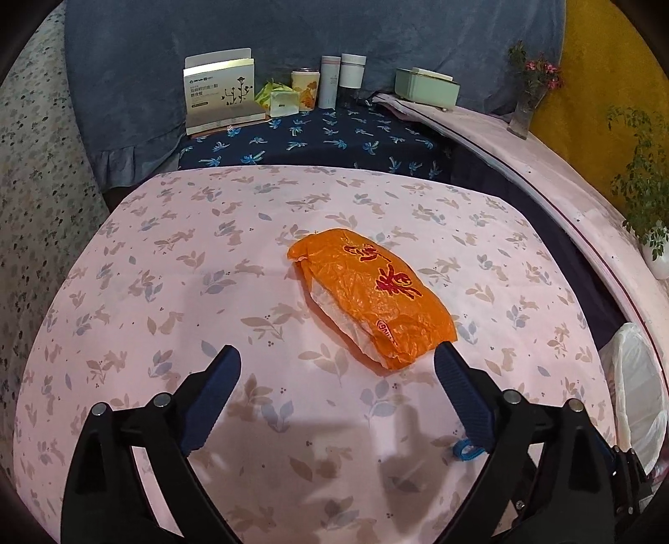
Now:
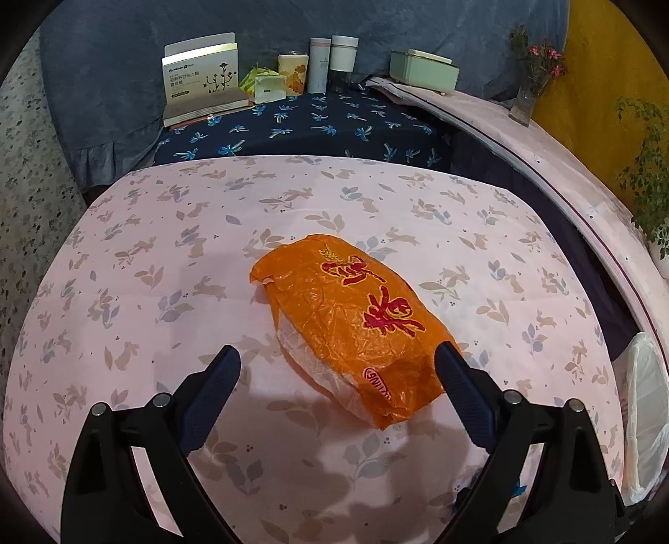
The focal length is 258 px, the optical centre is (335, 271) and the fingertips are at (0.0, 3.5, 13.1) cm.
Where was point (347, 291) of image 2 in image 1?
[363, 264]
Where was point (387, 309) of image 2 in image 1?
[393, 278]
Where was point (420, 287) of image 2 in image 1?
[418, 271]
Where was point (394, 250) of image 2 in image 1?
[398, 244]
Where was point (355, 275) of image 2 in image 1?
[368, 255]
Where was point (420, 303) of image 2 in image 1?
[418, 279]
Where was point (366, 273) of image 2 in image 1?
[376, 254]
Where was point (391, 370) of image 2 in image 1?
[397, 322]
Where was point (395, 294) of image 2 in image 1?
[398, 270]
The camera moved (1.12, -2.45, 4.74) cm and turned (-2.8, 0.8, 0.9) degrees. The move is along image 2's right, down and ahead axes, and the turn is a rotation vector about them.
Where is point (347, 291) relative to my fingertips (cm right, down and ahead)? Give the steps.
Same point in image 1: (363, 264)
Lens distortion: small
With the camera's turn undone = (363, 264) rotated by (2.8, -0.8, -0.9) degrees = (359, 251)
Shift in y = 251 − 291 = -40 px
Pixels from centre = 251 − 271 = -20 px
Depth = (focal length × move down − pixels from centre × move ahead) / shift = (258 × (-2.45) − (-20) × 4.74) / (-40) = (-632.1 − (-94.8)) / (-40) = -537.3 / (-40) = 13.4 cm
Right of the camera = (x − centre x) × depth / focal length = (347 − 335) × 13.4 / 258 = 0.6 cm
Down from the camera = (y − centre y) × depth / focal length = (291 − 271) × 13.4 / 258 = 1.0 cm
Offset = (right, down, depth) − fingertips = (0.6, 1.0, 13.4) − (0.0, 3.5, 13.1) = (0.6, -2.5, 0.3) cm
Between the fingers? no
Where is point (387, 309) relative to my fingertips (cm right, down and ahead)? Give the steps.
Same point in image 1: (393, 278)
Lens distortion: small
With the camera's turn undone = (393, 278) rotated by (2.8, -0.8, -0.9) degrees = (389, 265)
Shift in y = 265 − 309 = -44 px
Pixels from centre = 265 − 271 = -6 px
Depth = (focal length × move down − pixels from centre × move ahead) / shift = (258 × (-2.45) − (-6) × 4.74) / (-44) = (-632.1 − (-28.44)) / (-44) = -603.66 / (-44) = 13.7 cm
Right of the camera = (x − centre x) × depth / focal length = (387 − 335) × 13.7 / 258 = 2.8 cm
Down from the camera = (y − centre y) × depth / focal length = (309 − 271) × 13.7 / 258 = 2.0 cm
Offset = (right, down, depth) − fingertips = (2.8, 2.0, 13.7) − (0.0, 3.5, 13.1) = (2.8, -1.5, 0.6) cm
Between the fingers? maybe
